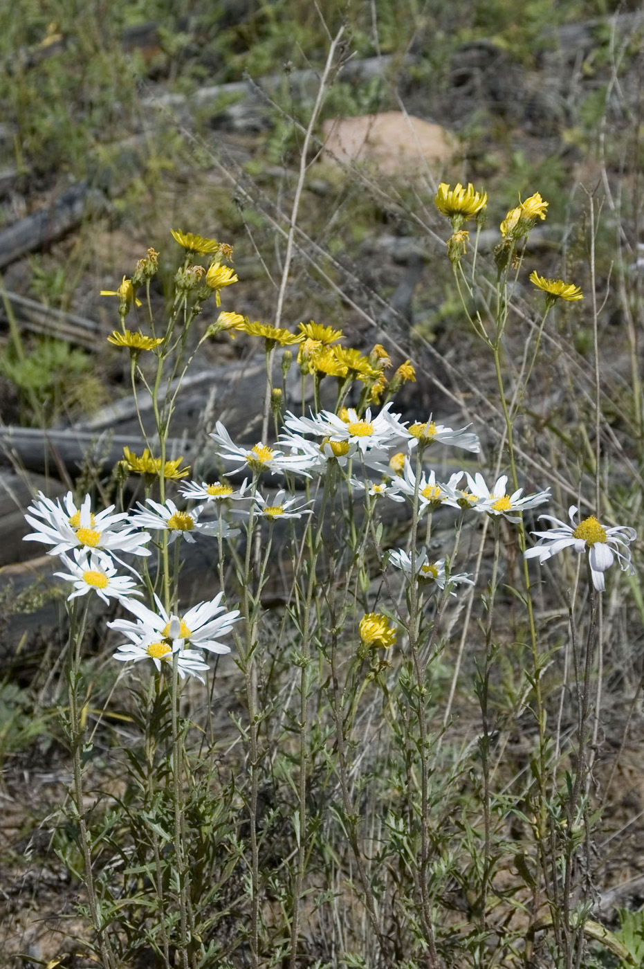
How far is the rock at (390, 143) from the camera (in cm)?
471.5
